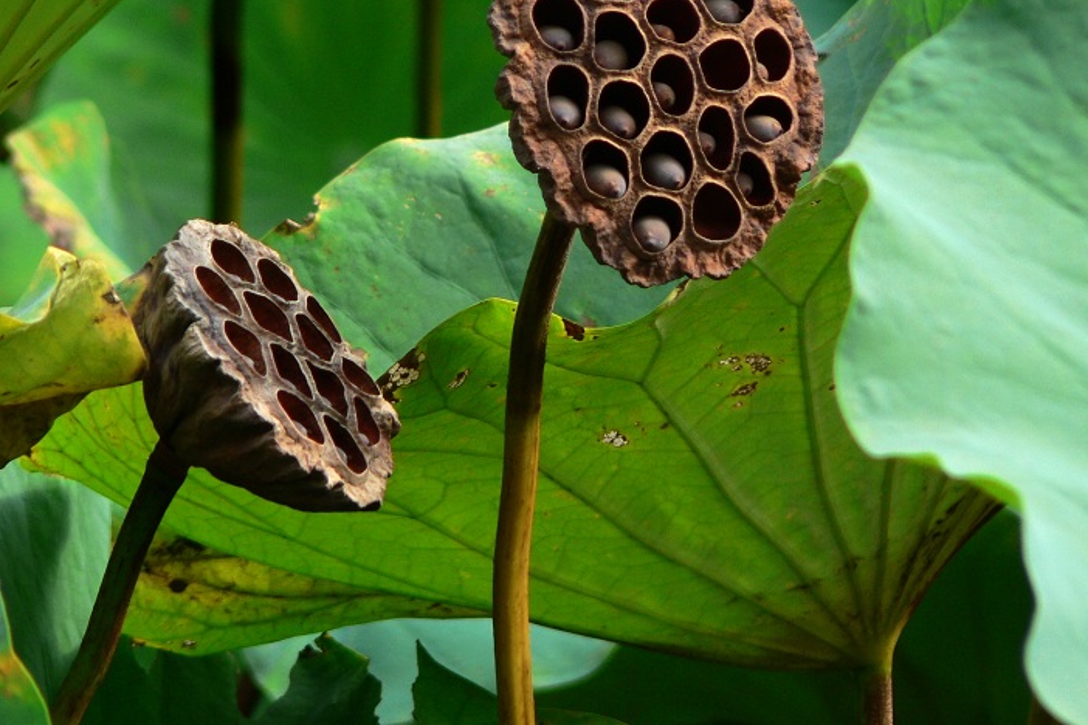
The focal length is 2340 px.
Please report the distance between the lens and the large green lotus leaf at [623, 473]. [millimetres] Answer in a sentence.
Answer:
The z-distance from the camera to the large green lotus leaf at [623, 473] is 788 mm.
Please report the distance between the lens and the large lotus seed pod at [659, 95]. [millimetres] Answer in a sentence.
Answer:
The z-distance from the camera to the large lotus seed pod at [659, 95] is 640 mm.
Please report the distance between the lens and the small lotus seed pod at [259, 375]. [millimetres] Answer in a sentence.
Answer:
The z-distance from the camera to the small lotus seed pod at [259, 375] is 650 mm.
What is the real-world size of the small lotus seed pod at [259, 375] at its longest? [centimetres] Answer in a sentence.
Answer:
The real-world length of the small lotus seed pod at [259, 375] comes to approximately 9.2 cm.
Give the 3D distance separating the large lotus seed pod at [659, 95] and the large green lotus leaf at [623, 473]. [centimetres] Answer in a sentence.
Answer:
The distance from the large lotus seed pod at [659, 95] to the large green lotus leaf at [623, 473] is 18.8 cm.
